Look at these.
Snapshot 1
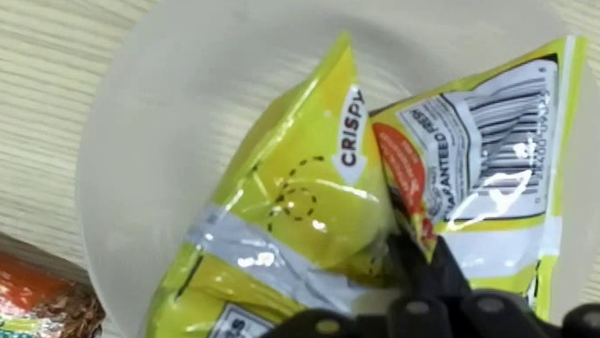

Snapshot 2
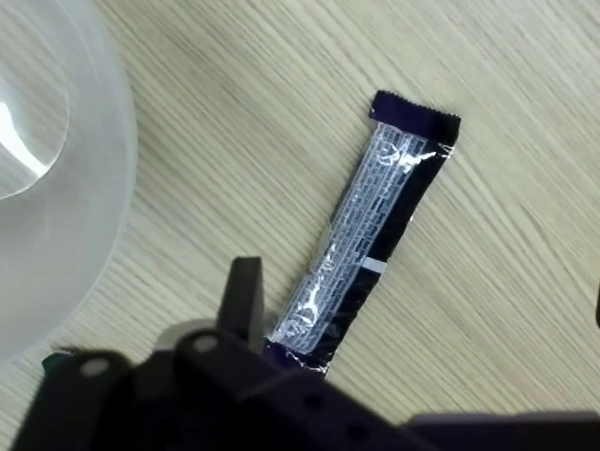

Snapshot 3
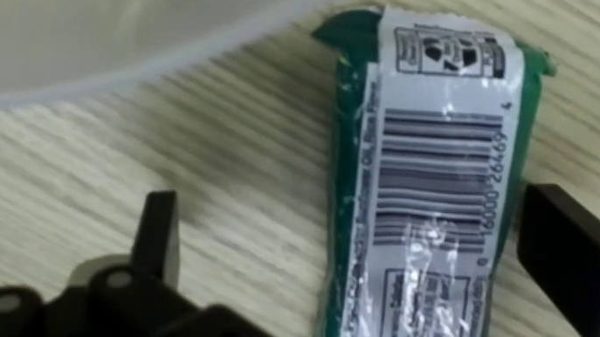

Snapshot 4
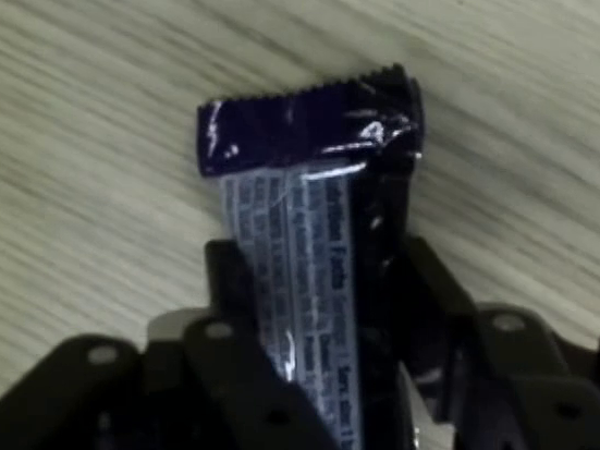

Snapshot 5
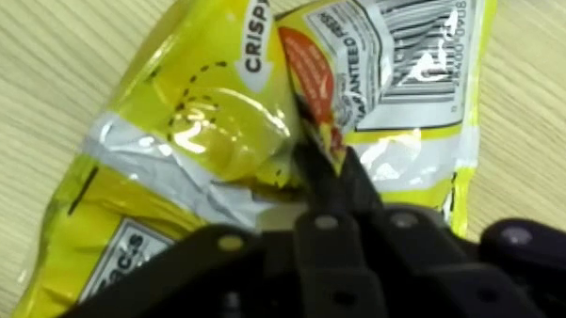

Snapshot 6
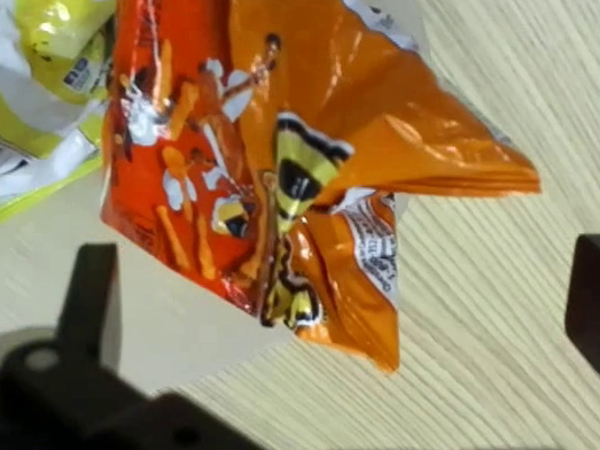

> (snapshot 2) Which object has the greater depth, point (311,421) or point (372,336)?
point (372,336)
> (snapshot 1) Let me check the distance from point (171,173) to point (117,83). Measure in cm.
4.9
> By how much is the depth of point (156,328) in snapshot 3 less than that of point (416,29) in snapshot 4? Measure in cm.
6.8
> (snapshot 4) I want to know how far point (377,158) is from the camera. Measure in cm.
15.6
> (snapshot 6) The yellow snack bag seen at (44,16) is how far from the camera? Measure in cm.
21.8
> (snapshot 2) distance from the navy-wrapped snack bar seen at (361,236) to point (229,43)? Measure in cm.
11.4
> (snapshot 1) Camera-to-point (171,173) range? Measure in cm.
30.7
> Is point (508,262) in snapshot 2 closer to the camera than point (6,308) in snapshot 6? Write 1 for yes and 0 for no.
0
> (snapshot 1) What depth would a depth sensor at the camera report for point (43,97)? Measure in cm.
30.5
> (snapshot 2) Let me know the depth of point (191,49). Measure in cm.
29.7
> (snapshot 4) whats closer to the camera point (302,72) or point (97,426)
point (97,426)
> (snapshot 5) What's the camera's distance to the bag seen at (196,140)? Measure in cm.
15.5
